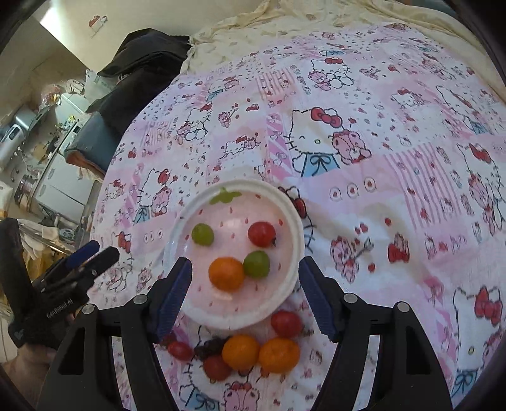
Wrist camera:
Question: In this picture, how far from the camera is the green fruit at [257, 263]? No need to be exact. Tell me briefly.
Answer: Approximately 8 in.

Question: In this picture, how far from the camera is the white-rimmed pink plate? No need to be exact. Tell me briefly.
Answer: Approximately 11 in.

Question: In this picture, how far from the camera is the round red tomato at [182, 351]? No need to be exact. Tell me briefly.
Answer: Approximately 8 in.

Question: In this picture, how far from the camera is the red cherry tomato at [261, 231]? No need to be exact. Tell me briefly.
Answer: Approximately 9 in.

Question: Estimate the real-world distance between the green fruit at [257, 263] and the white-rimmed pink plate at [229, 206]. No need to be exact. Tell me briefly.
Answer: 4 in or so.

